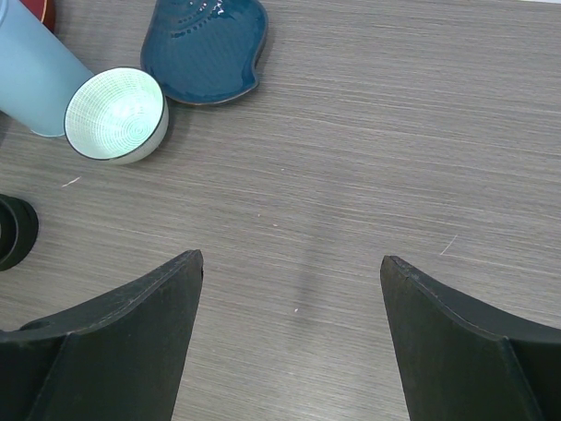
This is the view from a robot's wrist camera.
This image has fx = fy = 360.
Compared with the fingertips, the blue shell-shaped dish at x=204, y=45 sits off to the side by 4.4 in left.
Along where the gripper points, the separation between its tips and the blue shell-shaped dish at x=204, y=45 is 14.4 in.
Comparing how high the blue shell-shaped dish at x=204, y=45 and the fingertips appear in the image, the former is higher.
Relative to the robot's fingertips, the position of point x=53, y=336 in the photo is lower.
